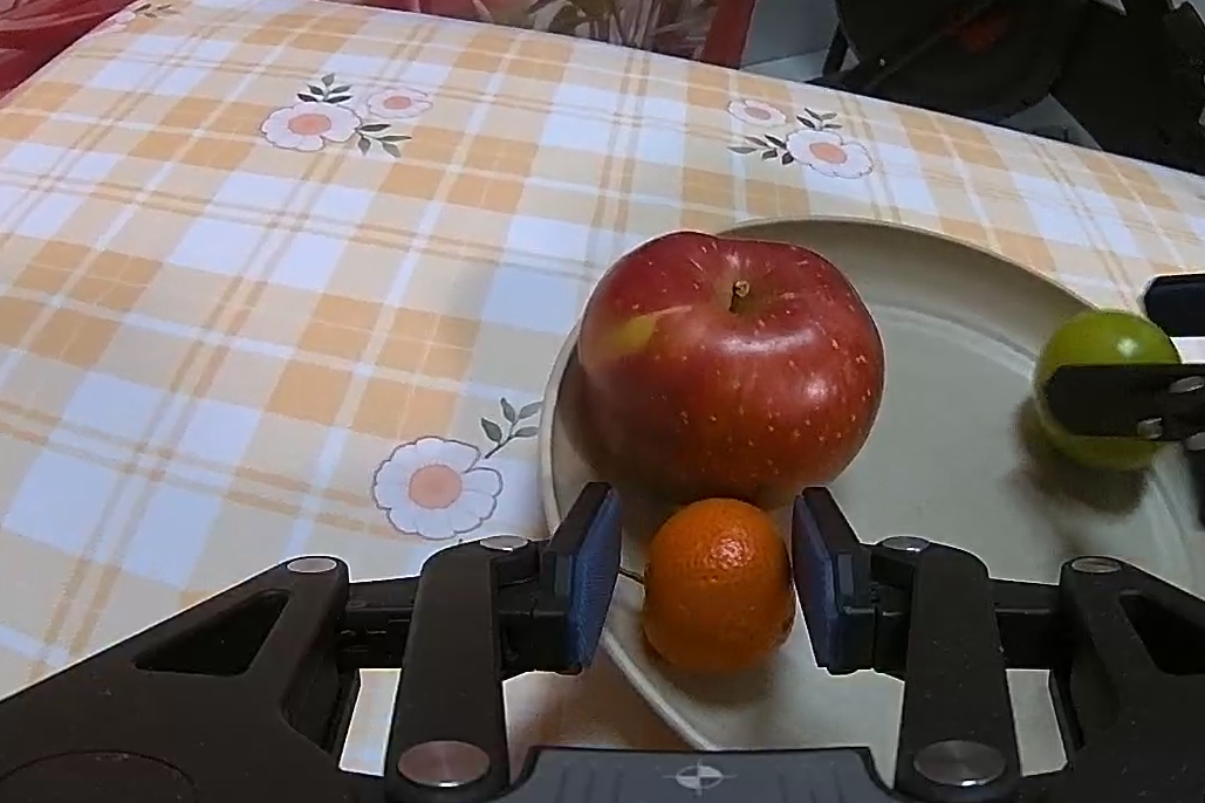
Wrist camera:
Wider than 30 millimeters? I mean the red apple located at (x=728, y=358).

yes

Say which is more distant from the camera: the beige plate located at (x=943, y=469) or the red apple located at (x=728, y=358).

The beige plate is farther.

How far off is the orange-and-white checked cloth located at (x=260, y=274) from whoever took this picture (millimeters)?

Close to 242 millimeters.

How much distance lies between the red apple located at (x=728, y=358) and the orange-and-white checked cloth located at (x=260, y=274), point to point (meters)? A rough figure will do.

Just about 0.16 meters.

